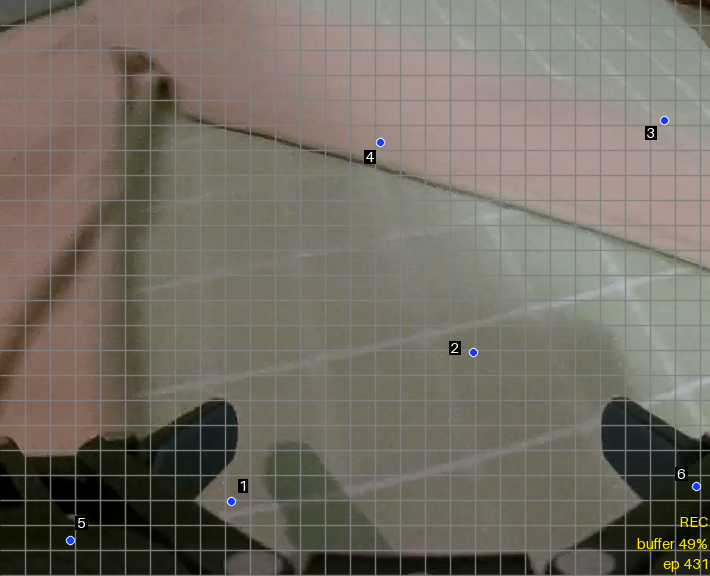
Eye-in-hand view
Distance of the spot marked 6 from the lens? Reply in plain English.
66 mm from the camera.
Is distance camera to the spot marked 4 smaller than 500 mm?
yes
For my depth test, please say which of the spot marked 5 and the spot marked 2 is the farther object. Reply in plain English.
The farther one is the spot marked 2.
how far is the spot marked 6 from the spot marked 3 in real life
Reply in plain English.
~247 mm
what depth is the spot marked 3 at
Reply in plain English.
Looks like 253 mm.
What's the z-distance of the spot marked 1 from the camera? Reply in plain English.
159 mm.
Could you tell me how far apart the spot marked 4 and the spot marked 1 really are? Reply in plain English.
Roughly 168 mm.
